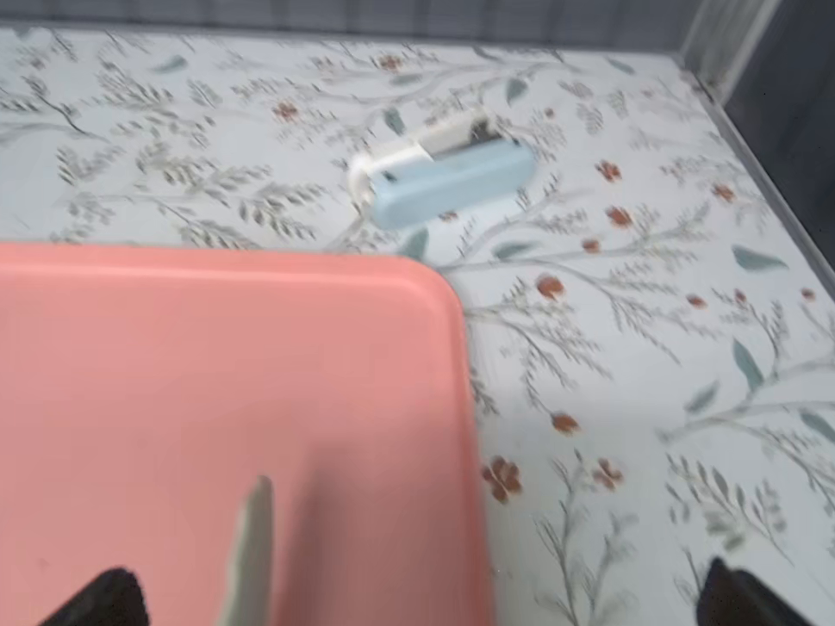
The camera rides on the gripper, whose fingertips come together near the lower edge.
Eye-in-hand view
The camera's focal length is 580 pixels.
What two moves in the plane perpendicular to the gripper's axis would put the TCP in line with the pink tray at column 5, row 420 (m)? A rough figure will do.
left: 0.17, then down: 0.06
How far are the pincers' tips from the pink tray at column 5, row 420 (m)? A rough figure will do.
0.21
